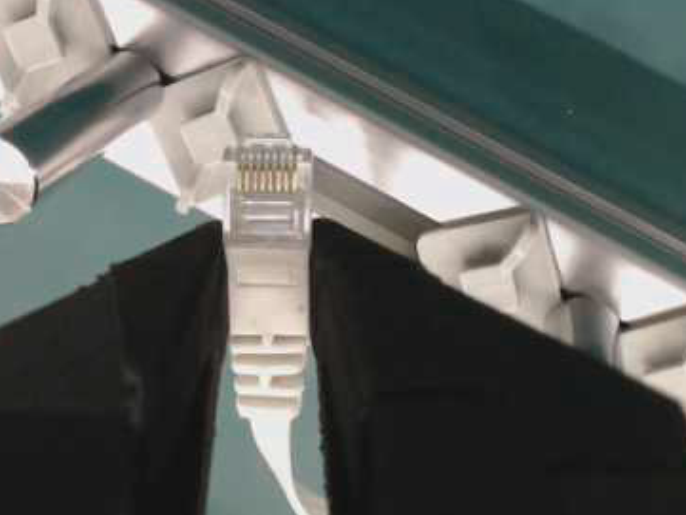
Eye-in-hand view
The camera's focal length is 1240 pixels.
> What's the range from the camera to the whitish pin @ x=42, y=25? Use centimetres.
19 cm or so.
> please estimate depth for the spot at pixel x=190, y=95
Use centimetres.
It's about 19 cm away.
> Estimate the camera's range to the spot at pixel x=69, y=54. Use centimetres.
The camera is 19 cm from the spot at pixel x=69, y=54.
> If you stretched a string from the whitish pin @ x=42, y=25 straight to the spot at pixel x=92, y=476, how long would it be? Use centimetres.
It's about 13 cm.
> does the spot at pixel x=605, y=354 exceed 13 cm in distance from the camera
yep
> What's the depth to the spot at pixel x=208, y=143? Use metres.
That's 0.19 m.
